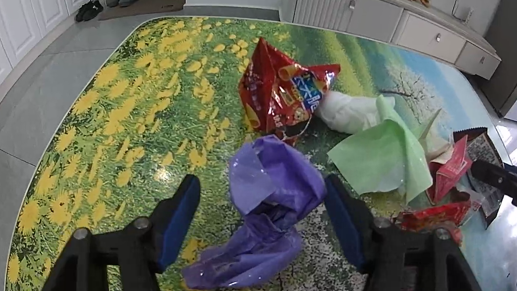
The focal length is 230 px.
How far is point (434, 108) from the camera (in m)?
0.22
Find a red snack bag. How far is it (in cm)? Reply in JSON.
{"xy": [284, 94], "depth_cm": 15.3}
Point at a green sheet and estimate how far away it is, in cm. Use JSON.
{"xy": [382, 160], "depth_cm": 14.2}
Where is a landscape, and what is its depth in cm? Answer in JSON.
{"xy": [125, 98], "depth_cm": 18.7}
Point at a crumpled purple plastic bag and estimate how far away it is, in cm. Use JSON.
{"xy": [265, 212], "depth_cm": 9.9}
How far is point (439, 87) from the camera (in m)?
0.25
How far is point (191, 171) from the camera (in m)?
0.15
